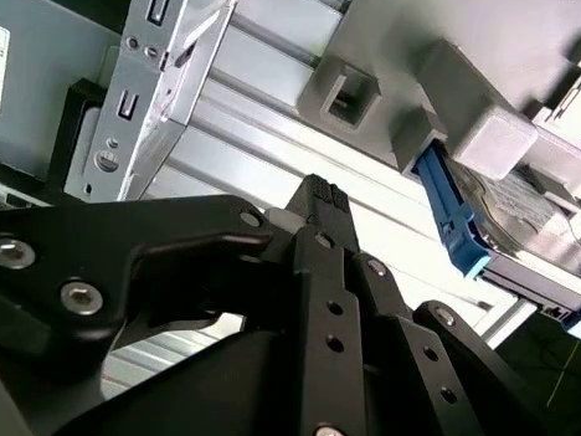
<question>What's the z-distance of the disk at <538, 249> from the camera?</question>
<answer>Roughly 0.248m.</answer>
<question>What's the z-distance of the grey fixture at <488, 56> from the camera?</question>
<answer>Roughly 0.326m.</answer>
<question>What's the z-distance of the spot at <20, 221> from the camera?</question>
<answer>Roughly 0.080m.</answer>
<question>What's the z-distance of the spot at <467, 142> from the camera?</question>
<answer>Roughly 0.213m.</answer>
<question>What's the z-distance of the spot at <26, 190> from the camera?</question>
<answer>Roughly 0.214m.</answer>
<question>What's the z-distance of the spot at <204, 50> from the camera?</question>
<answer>Roughly 0.327m.</answer>
